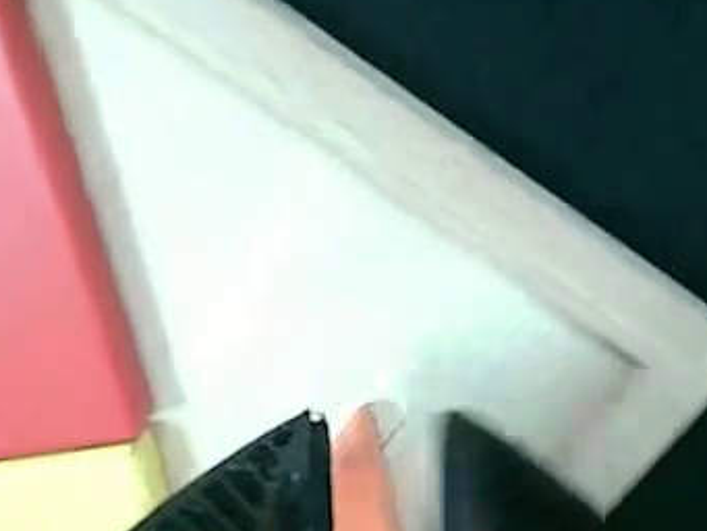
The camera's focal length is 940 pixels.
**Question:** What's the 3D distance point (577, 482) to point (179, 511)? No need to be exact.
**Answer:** 6cm

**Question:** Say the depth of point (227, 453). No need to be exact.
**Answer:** 14cm

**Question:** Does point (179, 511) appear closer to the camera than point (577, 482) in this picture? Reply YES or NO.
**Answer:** YES

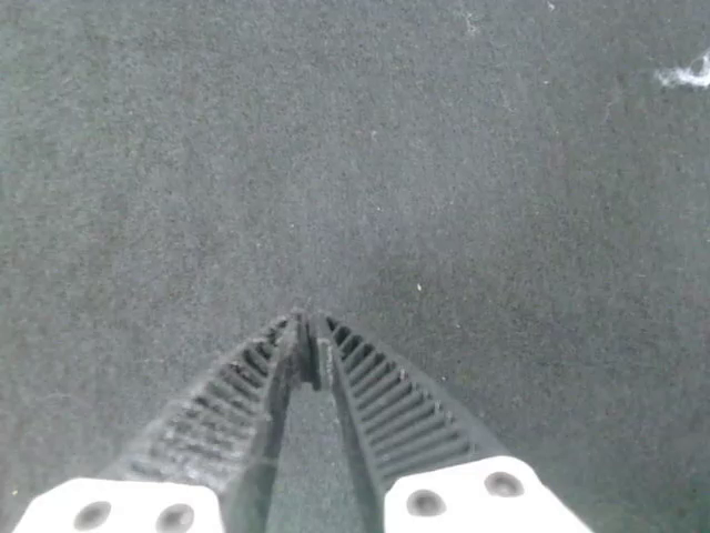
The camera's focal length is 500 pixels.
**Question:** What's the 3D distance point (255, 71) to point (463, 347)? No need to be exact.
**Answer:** 11cm

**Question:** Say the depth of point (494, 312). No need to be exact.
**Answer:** 15cm

